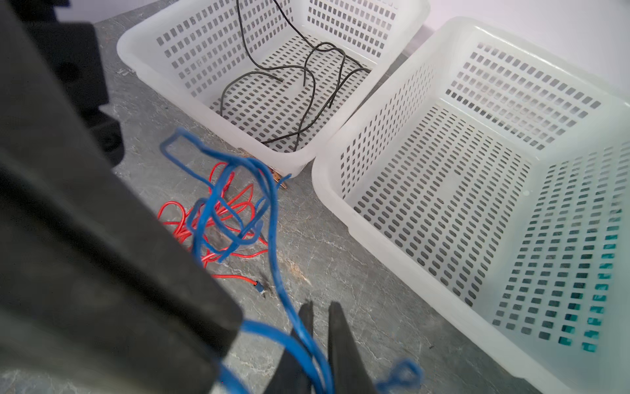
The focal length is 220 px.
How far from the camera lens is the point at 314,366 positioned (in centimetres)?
6.6

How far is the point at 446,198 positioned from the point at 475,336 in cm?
18.6

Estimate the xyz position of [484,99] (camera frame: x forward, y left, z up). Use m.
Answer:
(0.345, -0.260, 0.131)

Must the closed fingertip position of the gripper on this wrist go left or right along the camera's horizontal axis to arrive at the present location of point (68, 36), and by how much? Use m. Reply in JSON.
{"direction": "left", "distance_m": 0.079}

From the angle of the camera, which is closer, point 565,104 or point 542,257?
point 542,257

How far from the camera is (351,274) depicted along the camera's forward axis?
260 mm

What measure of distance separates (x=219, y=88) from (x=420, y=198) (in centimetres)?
34.3

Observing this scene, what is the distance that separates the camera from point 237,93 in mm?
357

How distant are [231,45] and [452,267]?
1.418 feet

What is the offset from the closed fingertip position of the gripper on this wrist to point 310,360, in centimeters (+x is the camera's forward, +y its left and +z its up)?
(-3.0, 0.1, 0.4)

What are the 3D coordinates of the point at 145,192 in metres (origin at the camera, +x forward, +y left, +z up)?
(0.285, 0.223, -0.004)

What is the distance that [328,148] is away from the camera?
8.02 inches

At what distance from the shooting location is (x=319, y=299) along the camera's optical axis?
0.247m

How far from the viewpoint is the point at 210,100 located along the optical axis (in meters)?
0.346

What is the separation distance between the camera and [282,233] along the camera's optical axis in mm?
275

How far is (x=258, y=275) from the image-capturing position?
25.3 cm

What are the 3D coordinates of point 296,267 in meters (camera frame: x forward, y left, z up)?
(0.260, 0.025, -0.086)

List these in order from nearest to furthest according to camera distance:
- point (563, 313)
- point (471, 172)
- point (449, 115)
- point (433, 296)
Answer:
point (433, 296) < point (563, 313) < point (471, 172) < point (449, 115)

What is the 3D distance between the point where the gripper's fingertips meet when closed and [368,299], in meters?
0.179

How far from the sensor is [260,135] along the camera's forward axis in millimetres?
326

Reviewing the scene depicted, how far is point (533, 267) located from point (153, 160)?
48.0 centimetres

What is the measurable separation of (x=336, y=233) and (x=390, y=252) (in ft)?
0.382

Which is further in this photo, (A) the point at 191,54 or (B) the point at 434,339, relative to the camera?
(A) the point at 191,54

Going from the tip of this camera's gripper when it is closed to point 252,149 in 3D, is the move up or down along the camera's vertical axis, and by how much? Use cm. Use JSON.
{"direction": "up", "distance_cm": 8.4}

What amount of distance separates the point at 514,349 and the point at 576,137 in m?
0.315

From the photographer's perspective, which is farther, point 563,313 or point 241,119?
point 241,119

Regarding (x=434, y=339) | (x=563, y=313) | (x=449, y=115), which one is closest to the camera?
(x=563, y=313)
